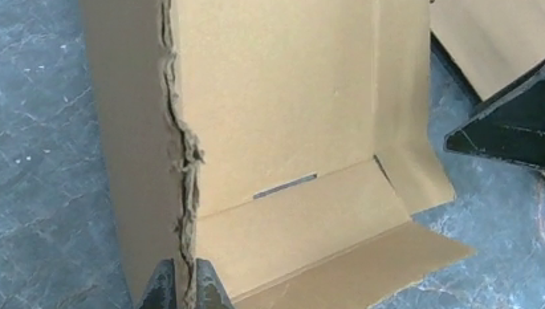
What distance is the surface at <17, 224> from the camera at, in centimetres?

~34.5 centimetres

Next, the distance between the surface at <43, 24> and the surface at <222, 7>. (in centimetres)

~15.6 centimetres

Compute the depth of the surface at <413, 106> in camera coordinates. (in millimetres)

~485 millimetres

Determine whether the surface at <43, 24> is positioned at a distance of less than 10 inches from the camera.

no

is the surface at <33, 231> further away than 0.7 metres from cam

no

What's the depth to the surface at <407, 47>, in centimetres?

~46.1 centimetres

